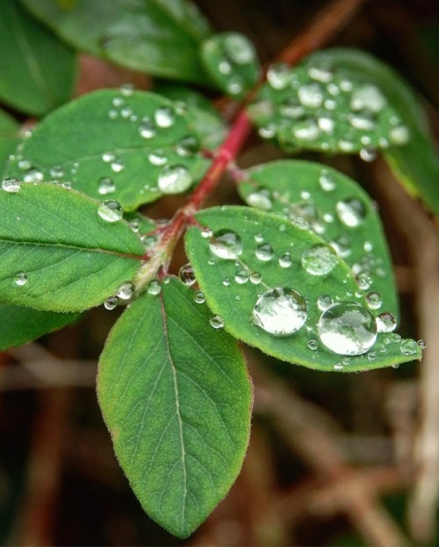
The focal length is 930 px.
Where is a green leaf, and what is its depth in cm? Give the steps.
Pixel: (175, 406)
Edge pixels: (166, 280), (190, 532)
Span in the image = sqrt((190 - 166)**2 + (532 - 280)**2) = 253 px
Actual span ~ 2.6 cm
Distance from the camera = focal length * actual span / span in the image = 930 * 2.6 / 253 = 9.6 cm
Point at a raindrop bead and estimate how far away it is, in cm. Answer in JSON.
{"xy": [347, 329], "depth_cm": 9.3}
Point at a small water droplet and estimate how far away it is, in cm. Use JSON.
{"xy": [280, 311], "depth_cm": 9.4}
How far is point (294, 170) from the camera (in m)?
0.128
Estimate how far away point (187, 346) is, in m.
0.098
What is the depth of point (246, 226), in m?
0.105
